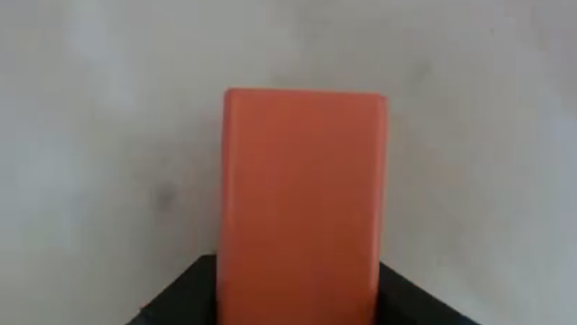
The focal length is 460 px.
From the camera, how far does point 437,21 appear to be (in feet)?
0.402

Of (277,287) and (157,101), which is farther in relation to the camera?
(157,101)

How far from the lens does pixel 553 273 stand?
12.6 cm

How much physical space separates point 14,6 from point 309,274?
3.69 inches

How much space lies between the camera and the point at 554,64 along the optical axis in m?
0.127

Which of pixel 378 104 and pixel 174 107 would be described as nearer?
pixel 378 104

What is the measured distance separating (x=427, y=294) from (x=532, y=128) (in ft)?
0.218

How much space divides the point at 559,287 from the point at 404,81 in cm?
6.9

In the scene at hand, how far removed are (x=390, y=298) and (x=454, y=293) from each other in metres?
0.050

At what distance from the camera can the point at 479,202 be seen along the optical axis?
0.405ft

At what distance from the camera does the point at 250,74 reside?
11.5 centimetres

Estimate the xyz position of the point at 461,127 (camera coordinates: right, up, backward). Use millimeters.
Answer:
(44, 9, -123)

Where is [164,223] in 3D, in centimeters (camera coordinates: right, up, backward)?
(-3.1, -1.5, -11.1)

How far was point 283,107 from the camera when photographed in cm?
8.3

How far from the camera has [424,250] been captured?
0.121m

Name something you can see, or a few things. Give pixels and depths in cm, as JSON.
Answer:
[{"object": "red block", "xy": [302, 250], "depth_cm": 8.1}]

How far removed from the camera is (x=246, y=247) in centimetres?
8.1

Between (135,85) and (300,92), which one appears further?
(135,85)
